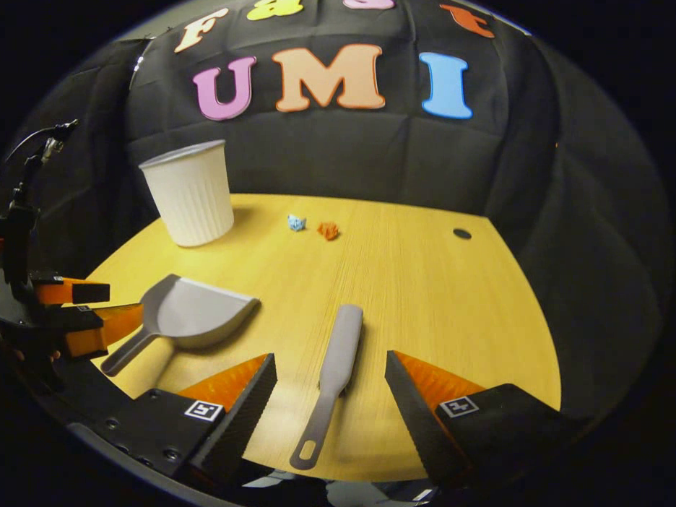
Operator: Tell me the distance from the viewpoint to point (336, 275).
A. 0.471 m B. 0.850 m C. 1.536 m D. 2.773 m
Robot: A. 0.471 m
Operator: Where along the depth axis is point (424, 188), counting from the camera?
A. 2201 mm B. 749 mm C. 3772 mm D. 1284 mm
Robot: B. 749 mm
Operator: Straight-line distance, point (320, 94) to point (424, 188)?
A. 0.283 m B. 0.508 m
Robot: B. 0.508 m
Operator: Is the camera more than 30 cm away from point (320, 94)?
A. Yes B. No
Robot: A. Yes
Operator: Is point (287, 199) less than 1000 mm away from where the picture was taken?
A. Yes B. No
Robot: A. Yes
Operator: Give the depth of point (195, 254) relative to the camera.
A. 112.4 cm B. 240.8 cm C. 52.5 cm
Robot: C. 52.5 cm
